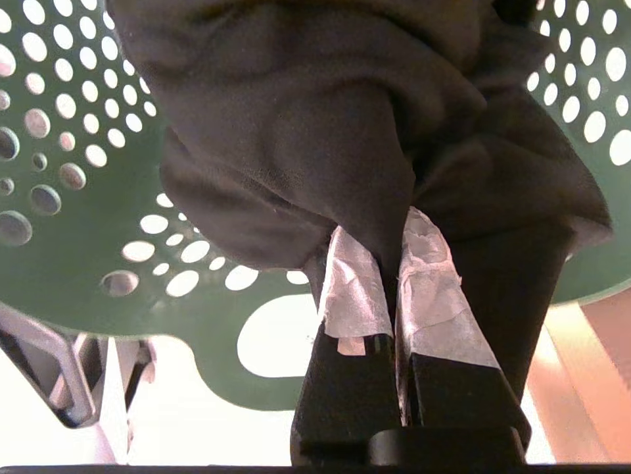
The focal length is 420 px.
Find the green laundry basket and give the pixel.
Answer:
(43, 217)

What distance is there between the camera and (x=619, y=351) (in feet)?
1.402

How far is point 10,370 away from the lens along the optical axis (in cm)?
43.2

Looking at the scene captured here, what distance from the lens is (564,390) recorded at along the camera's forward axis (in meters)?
0.260

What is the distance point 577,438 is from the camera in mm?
245

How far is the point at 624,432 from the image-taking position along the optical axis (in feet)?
0.756

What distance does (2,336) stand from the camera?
1.348 ft
